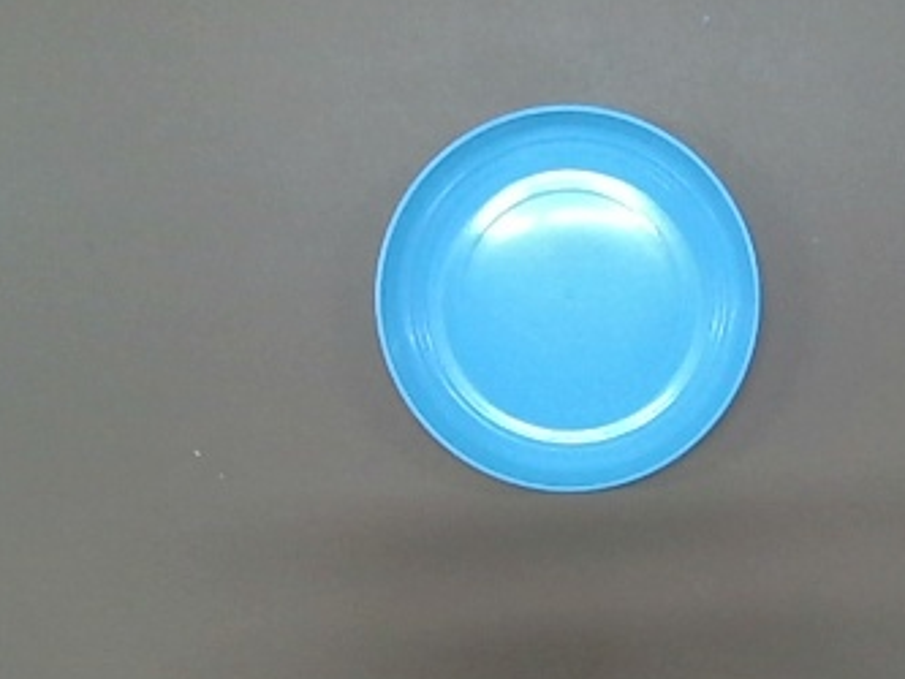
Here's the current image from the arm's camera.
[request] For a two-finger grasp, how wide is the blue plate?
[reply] About 7.8 inches.
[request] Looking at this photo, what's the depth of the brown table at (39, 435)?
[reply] About 22.8 inches.
